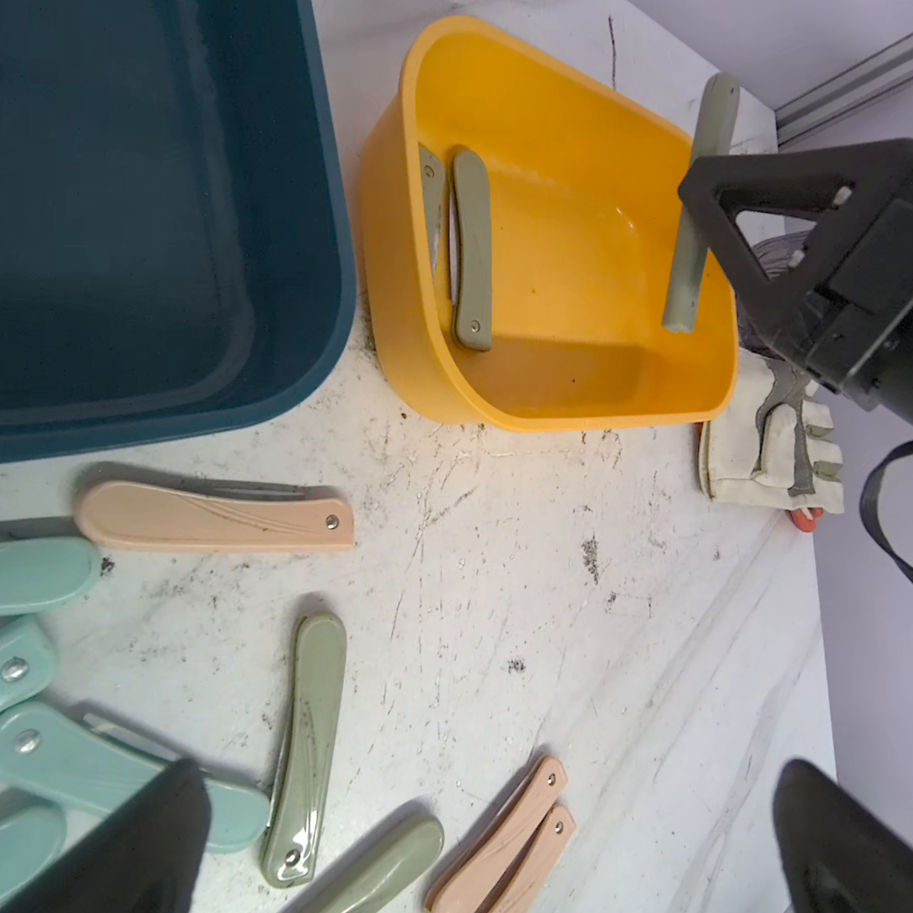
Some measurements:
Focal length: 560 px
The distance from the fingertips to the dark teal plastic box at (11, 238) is 8.6 in.
